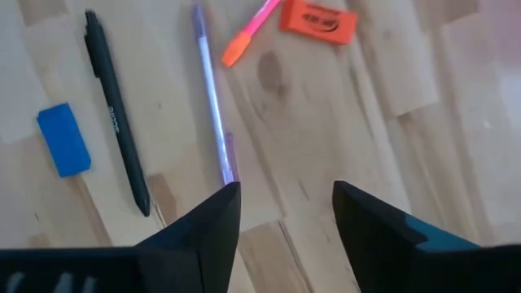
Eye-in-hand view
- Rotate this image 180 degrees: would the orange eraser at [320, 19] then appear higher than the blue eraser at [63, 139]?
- No
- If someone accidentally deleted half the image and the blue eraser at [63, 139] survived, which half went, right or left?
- Right
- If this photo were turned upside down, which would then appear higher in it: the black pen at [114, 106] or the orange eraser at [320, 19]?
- The black pen
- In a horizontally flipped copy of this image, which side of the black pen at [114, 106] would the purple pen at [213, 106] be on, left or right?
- Left
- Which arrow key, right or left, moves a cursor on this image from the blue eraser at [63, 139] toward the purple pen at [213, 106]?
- Right
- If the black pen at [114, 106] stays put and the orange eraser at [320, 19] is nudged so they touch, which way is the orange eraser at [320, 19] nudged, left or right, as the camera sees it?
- Left
